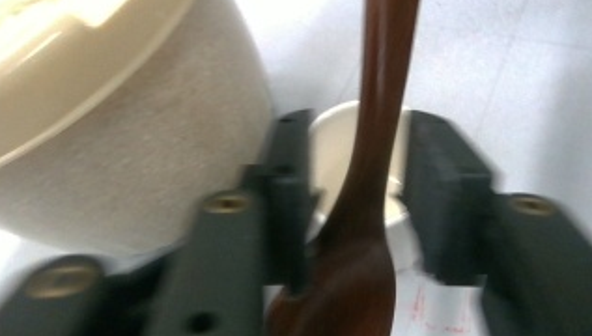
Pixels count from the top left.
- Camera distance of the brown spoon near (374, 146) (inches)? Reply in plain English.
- Seen from the camera, the brown spoon near (374, 146) lies at a depth of 4.0 inches.
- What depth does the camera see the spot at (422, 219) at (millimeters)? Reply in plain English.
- In camera coordinates, the spot at (422, 219) has a depth of 92 millimeters.
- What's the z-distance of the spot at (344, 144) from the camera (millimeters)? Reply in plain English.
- The z-distance from the camera to the spot at (344, 144) is 192 millimeters.
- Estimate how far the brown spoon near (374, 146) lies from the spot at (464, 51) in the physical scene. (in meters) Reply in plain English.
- As the crow flies, the spot at (464, 51) to the brown spoon near (374, 146) is 0.197 meters.
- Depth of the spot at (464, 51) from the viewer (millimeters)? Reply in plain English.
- Seen from the camera, the spot at (464, 51) lies at a depth of 260 millimeters.
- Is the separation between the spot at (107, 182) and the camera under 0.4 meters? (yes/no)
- yes
